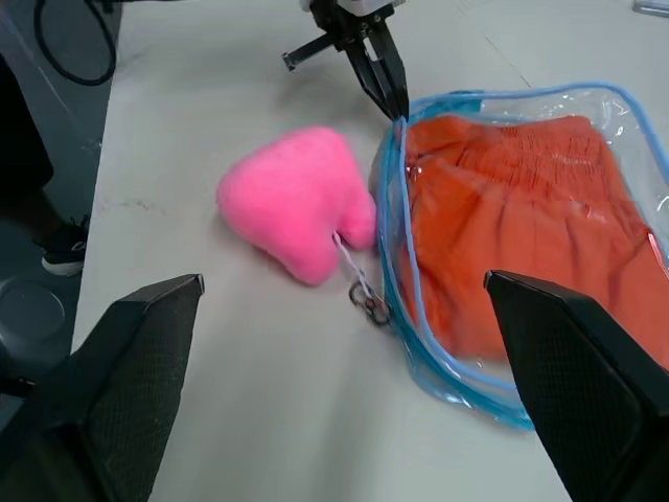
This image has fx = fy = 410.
Of the heart near [297, 204] and pixel [74, 354], the one nearer the lens is pixel [74, 354].
The nearer to the camera, of pixel [283, 120] and pixel [632, 224], is pixel [632, 224].
From where the picture was taken, pixel [373, 423] is about two hundred six millimetres away.
